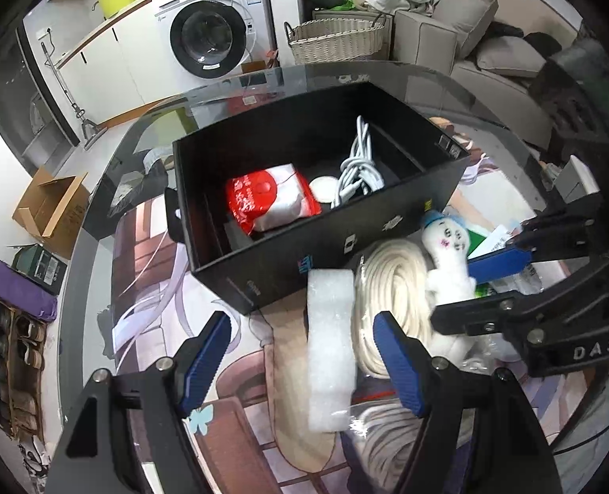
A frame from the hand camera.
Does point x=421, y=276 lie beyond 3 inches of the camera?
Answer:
yep
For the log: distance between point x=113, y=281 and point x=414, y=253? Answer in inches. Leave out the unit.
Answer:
10.1
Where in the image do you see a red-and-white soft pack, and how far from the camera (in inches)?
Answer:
x=271, y=202, 6.8 inches
